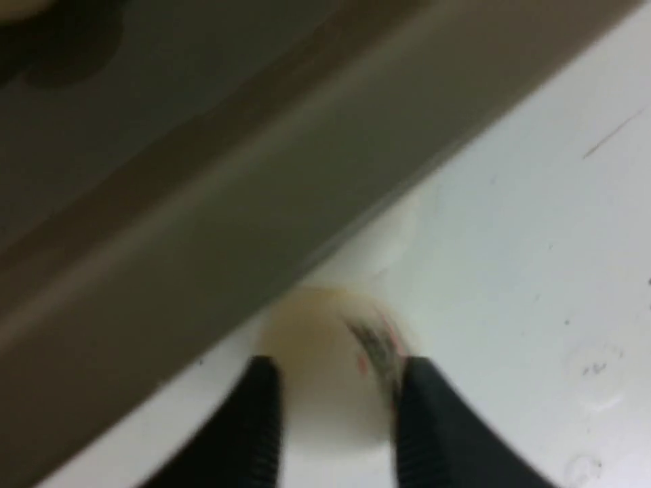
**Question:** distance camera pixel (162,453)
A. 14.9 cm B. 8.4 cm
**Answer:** A

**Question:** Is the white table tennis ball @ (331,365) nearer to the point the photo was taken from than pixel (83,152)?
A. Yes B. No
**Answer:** A

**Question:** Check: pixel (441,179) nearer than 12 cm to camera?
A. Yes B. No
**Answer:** B

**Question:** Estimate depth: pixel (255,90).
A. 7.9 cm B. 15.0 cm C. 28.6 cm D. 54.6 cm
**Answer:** B

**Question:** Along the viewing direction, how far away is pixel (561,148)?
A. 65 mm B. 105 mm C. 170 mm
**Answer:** C

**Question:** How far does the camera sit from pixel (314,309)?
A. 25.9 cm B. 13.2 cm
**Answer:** B

